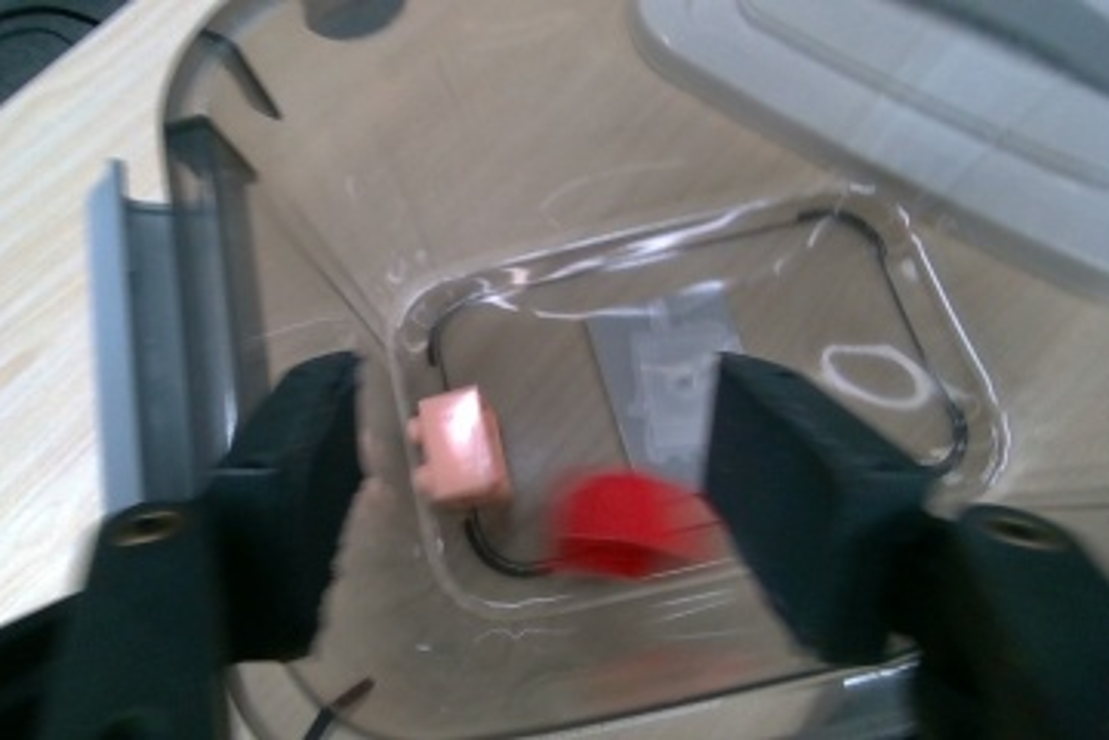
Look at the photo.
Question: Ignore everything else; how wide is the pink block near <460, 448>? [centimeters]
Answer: My estimate is 2.6 cm.

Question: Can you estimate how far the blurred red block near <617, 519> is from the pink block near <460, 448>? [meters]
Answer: It comes to 0.058 m.

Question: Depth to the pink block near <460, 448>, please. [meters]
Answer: I'd estimate 0.204 m.

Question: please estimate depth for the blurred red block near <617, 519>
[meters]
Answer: Somewhere near 0.217 m.

